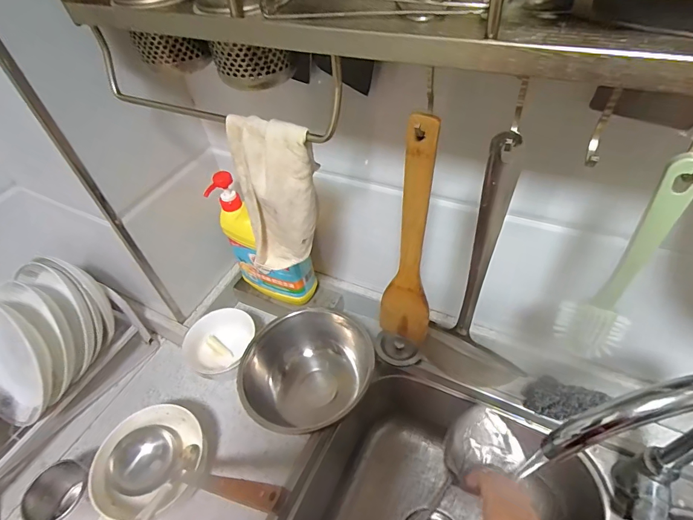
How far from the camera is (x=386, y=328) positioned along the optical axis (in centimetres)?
51.4

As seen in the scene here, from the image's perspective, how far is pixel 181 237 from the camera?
66.4 cm

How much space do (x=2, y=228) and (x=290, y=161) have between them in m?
0.638

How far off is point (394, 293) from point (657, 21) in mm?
320

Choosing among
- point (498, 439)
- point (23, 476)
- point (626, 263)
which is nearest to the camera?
point (626, 263)

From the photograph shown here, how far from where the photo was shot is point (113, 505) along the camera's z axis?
0.543 meters

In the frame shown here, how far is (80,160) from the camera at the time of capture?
1.540 ft

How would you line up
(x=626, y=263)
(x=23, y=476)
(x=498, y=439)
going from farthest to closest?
(x=23, y=476) > (x=498, y=439) > (x=626, y=263)

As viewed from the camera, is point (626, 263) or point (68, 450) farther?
point (68, 450)

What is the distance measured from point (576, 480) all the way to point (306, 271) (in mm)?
511

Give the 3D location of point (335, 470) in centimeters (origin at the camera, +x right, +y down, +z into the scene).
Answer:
(-1.8, 36.5, 68.4)

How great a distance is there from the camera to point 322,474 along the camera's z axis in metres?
0.644

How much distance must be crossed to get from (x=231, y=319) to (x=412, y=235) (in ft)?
1.436

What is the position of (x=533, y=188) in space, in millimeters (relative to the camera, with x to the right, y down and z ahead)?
(210, -79, 443)

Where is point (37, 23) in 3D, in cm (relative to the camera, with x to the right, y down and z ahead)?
(-32.8, -25.1, 41.9)

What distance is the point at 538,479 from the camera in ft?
2.184

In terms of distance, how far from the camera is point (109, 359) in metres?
0.663

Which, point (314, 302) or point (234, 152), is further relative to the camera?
point (314, 302)

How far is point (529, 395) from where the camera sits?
2.021 ft

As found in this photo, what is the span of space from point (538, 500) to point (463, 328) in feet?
1.423

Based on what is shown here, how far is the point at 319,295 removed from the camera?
0.738 metres

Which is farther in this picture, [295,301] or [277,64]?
[295,301]

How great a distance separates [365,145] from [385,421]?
52.6cm
